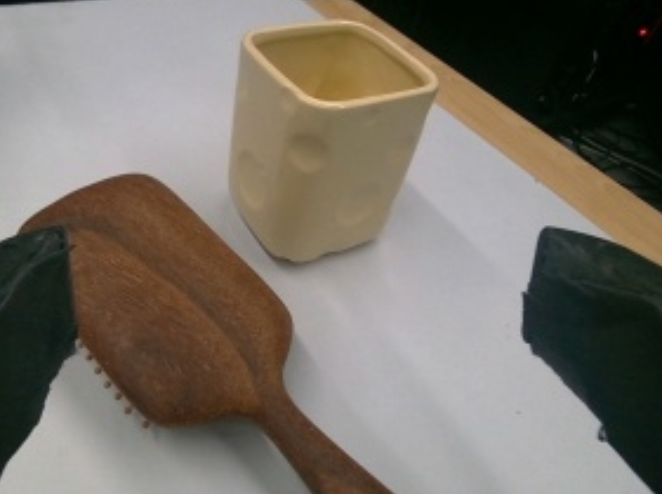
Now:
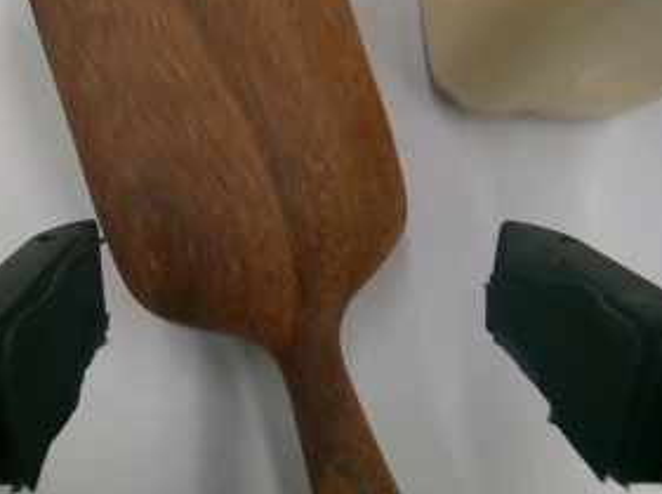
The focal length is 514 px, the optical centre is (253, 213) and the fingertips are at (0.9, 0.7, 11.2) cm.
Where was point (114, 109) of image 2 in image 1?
[105, 312]
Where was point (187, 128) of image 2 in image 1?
[150, 305]
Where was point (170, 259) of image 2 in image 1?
[168, 380]
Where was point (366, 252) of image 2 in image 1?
[277, 336]
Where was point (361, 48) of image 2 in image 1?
[223, 242]
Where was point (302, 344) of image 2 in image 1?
[266, 400]
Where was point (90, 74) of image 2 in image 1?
[85, 300]
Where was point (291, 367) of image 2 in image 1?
[266, 419]
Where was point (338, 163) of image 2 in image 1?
[238, 295]
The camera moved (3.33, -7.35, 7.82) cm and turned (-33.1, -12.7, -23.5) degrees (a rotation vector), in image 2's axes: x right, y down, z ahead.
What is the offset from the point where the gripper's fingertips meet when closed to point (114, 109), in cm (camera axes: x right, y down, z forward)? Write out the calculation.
In image 1: (105, 312)
Lens distortion: small
Without the rotation = (105, 312) rotated by (33.1, 12.7, 23.5) degrees = (251, -36)
Disparity in y = -36 - 109 = -145 px
Pixels from centre = -36 - 213 = -249 px
Depth = (focal length × move down - pixels from centre × move ahead) / disparity = (514 × (-7.35) - (-249) × 7.82) / (-145) = (-3777.9 - (-1947.18)) / (-145) = -1830.72 / (-145) = 12.6 cm
Right of the camera = (x - centre x) × depth / focal length = (114 - 253) × 12.6 / 514 = -3.4 cm
Down from the camera = (y - centre y) × depth / focal length = (109 - 213) × 12.6 / 514 = -2.5 cm
From the fingertips = (right, down, depth) - fingertips = (-3.4, -2.5, 12.6) - (0.9, 0.7, 11.2) = (-4.3, -3.2, 1.4) cm
Would the fingertips close on that exact spot? no
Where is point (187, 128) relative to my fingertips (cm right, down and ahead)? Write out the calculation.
In image 1: (150, 305)
Lens distortion: small
Without the rotation = (150, 305) rotated by (33.1, 12.7, 23.5) degrees = (297, -25)
Disparity in y = -25 - 128 = -153 px
Pixels from centre = -25 - 213 = -238 px
Depth = (focal length × move down - pixels from centre × move ahead) / disparity = (514 × (-7.35) - (-238) × 7.82) / (-153) = (-3777.9 - (-1861.16)) / (-153) = -1916.74 / (-153) = 12.5 cm
Right of the camera = (x - centre x) × depth / focal length = (187 - 253) × 12.5 / 514 = -1.6 cm
Down from the camera = (y - centre y) × depth / focal length = (128 - 213) × 12.5 / 514 = -2.1 cm
From the fingertips = (right, down, depth) - fingertips = (-1.6, -2.1, 12.5) - (0.9, 0.7, 11.2) = (-2.5, -2.8, 1.3) cm
Would the fingertips close on that exact spot? no
